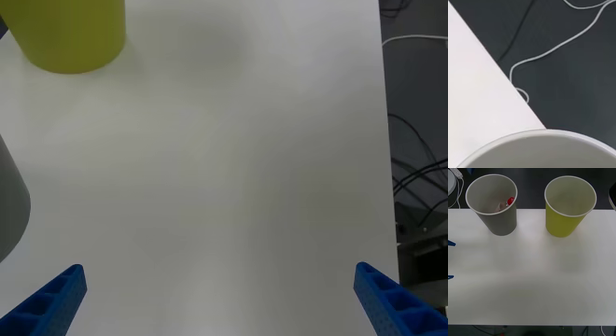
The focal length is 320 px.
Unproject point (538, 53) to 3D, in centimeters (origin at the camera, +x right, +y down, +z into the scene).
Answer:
(3.2, -13.5, 151.2)

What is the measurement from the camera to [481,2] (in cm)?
173.6

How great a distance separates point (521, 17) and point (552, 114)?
1.820ft

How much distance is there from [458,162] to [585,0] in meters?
1.280

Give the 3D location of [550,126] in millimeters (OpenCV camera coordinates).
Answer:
(78, 175, 1310)

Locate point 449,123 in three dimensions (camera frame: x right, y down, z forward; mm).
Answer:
(-144, 70, 555)

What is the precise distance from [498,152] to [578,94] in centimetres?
110.1

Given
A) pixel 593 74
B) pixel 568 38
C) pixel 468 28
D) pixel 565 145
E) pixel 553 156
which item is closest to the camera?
pixel 565 145

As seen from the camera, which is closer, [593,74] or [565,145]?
[565,145]

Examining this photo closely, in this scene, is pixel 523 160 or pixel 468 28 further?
pixel 468 28

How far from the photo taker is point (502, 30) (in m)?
1.620

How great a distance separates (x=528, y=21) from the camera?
63.78 inches

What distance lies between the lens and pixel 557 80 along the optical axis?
1419 mm

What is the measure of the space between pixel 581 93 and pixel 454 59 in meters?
0.831

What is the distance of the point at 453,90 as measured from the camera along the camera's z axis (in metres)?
0.586

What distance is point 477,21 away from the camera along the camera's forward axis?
1680mm

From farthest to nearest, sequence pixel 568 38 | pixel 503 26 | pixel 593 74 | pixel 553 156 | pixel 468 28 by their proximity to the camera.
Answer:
pixel 503 26, pixel 568 38, pixel 593 74, pixel 468 28, pixel 553 156

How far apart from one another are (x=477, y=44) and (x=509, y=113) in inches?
6.30

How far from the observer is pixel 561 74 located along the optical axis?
1430 millimetres

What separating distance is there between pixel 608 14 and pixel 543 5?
318 mm

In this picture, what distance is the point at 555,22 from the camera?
1.584 meters

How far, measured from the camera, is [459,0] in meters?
1.772
